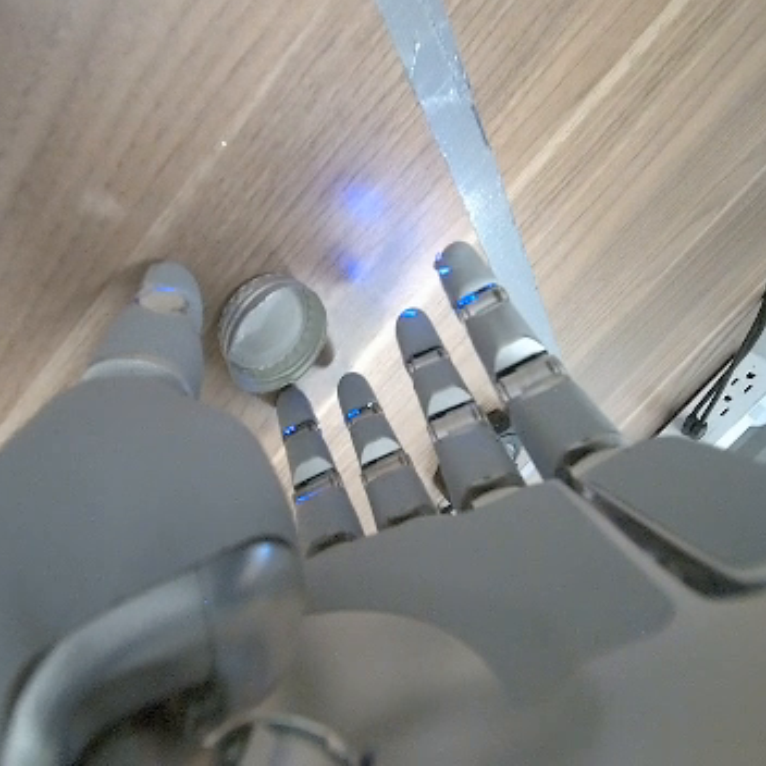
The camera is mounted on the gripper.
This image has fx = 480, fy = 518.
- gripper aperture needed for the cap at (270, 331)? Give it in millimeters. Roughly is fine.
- 42 millimetres
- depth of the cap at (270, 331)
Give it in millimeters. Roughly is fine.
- 179 millimetres
